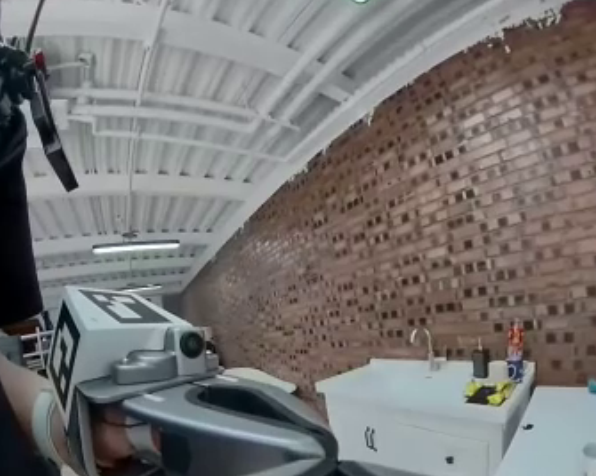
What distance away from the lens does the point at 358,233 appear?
1833mm

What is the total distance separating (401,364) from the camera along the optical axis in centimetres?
136.6

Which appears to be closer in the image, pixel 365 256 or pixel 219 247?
pixel 365 256

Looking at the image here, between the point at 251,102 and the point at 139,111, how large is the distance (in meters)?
0.86

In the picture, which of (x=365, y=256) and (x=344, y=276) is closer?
(x=365, y=256)

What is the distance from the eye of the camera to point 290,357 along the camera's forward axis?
2430 mm

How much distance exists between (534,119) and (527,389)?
119.9 centimetres

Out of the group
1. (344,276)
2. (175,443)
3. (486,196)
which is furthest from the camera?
(344,276)

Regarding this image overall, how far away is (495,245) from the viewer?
107.8 cm

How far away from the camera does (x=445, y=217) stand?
4.321 ft

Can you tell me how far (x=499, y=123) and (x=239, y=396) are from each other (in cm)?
154.8

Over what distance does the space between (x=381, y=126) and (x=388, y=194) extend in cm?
47.6

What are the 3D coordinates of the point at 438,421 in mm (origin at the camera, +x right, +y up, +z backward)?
(507, -643, -728)

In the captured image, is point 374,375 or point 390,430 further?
point 374,375

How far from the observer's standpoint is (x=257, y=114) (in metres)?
2.04

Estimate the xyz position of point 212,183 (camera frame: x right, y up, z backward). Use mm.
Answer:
(-997, 657, -3289)

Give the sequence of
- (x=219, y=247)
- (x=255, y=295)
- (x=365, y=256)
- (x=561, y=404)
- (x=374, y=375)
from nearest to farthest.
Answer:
1. (x=561, y=404)
2. (x=374, y=375)
3. (x=365, y=256)
4. (x=255, y=295)
5. (x=219, y=247)

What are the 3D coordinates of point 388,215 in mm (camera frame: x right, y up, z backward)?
(547, 153, -1635)

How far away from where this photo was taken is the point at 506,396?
625mm

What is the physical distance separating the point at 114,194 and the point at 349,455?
3382mm

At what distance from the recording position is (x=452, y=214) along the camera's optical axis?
128.4 cm

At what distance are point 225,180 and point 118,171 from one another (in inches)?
46.44

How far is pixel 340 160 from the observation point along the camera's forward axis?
2.06 m
